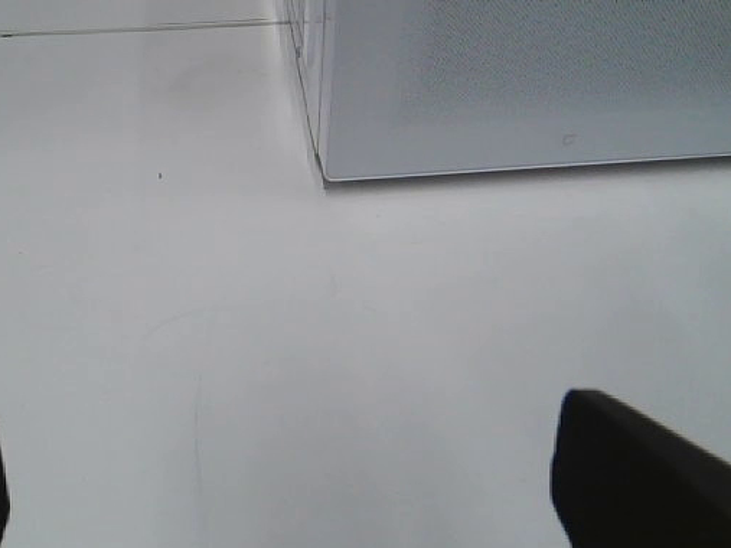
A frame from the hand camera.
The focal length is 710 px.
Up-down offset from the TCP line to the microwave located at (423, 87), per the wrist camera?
up 45 millimeters
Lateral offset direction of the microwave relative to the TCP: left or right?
right
